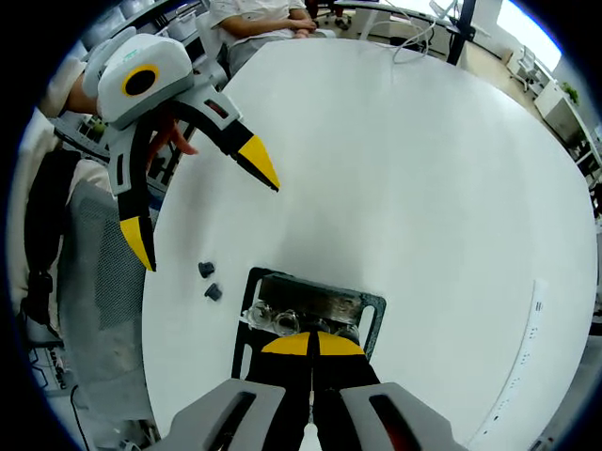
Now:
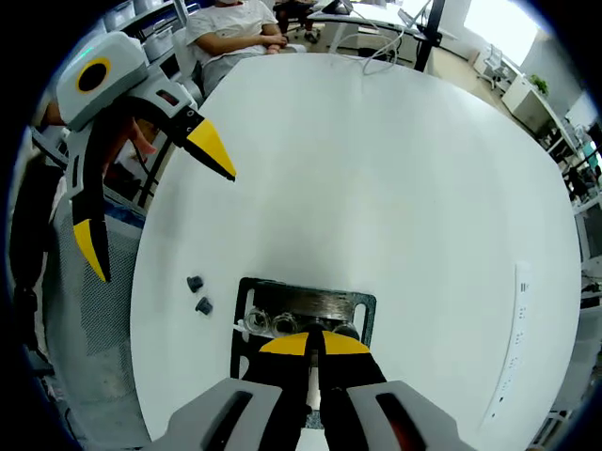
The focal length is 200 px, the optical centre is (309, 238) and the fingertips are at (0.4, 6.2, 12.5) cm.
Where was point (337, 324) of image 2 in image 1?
[340, 327]
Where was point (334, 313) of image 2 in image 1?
[339, 315]
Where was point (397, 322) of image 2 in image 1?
[404, 327]
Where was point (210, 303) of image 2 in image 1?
[219, 289]
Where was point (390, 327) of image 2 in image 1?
[400, 329]
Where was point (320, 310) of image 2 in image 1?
[325, 310]
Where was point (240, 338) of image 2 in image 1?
[246, 327]
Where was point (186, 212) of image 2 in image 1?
[206, 198]
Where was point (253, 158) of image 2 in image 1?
[277, 147]
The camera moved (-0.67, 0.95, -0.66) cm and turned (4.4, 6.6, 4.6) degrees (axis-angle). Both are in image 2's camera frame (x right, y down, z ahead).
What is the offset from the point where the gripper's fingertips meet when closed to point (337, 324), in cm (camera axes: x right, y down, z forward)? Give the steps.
In image 1: (340, 327)
Lens distortion: small
Corrected for the turn = (340, 327) rotated by (-4.4, -6.6, -4.6) degrees = (325, 343)
Disparity in y = 343 - 324 = 19 px
Pixels from centre = 343 - 238 = 105 px
Depth = (focal length · move down - pixels from centre · move ahead) / disparity = (200 · 0.95 - 105 · (-0.66)) / 19 = (190 - (-69.3)) / 19 = 259.3 / 19 = 13.6 cm
Right of the camera ≈ 2.0 cm
Down from the camera ≈ 6.4 cm
From the fingertips = (right, down, depth) - fingertips = (2.0, 6.4, 13.6) - (0.4, 6.2, 12.5) = (1.6, 0.2, 1.1) cm
Between the fingers? maybe
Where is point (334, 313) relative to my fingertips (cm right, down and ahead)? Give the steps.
In image 1: (339, 315)
Lens distortion: small
Corrected for the turn = (339, 315) rotated by (-4.4, -6.6, -4.6) degrees = (323, 330)
Disparity in y = 330 - 313 = 17 px
Pixels from centre = 330 - 238 = 92 px
Depth = (focal length · move down - pixels from centre · move ahead) / disparity = (200 · 0.95 - 92 · (-0.66)) / 17 = (190 - (-60.72)) / 17 = 250.72 / 17 = 14.7 cm
Right of the camera ≈ 1.9 cm
Down from the camera ≈ 5.9 cm
From the fingertips = (right, down, depth) - fingertips = (1.9, 5.9, 14.7) - (0.4, 6.2, 12.5) = (1.5, -0.3, 2.2) cm
Between the fingers? no
